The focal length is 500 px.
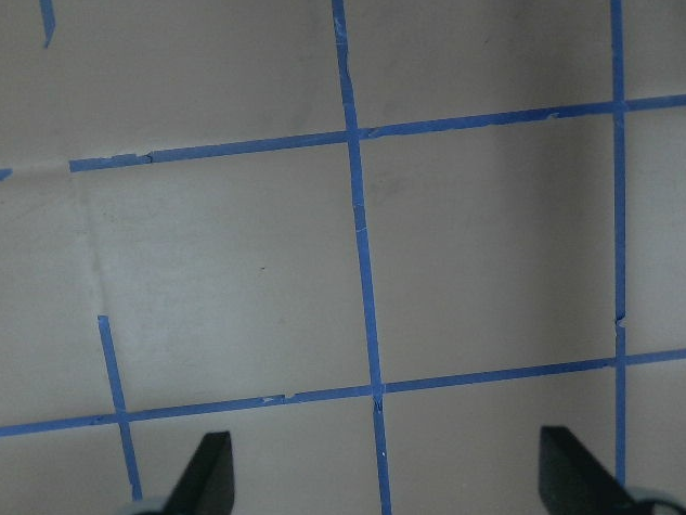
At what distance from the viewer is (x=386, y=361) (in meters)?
0.486

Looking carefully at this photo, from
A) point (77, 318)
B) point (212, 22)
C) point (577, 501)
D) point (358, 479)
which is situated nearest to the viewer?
point (577, 501)

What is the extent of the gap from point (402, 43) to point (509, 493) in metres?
0.451

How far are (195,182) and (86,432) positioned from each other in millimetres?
268

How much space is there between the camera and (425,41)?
0.434 metres

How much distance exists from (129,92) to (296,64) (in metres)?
0.146

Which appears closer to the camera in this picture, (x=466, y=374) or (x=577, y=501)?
(x=577, y=501)

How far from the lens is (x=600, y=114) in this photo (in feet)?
1.474

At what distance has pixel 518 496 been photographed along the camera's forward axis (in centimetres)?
51.6

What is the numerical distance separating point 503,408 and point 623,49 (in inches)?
13.72

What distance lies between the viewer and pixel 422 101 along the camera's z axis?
0.443 m

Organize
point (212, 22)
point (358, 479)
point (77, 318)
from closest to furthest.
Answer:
point (212, 22) < point (77, 318) < point (358, 479)

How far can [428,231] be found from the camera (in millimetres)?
464

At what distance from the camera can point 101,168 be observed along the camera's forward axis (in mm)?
447

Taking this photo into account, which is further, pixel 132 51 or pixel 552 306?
pixel 552 306

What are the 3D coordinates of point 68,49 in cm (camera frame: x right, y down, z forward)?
(-23.4, -17.7, 42.9)

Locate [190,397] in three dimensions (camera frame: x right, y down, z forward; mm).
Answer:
(-148, 135, 487)

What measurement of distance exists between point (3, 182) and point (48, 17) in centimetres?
14.7

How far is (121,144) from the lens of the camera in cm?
44.4

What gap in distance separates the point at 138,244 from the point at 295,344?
0.171 m

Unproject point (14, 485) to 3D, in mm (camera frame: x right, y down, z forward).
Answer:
(-328, 227, 499)

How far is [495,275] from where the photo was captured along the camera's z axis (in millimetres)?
474

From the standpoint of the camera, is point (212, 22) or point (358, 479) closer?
point (212, 22)
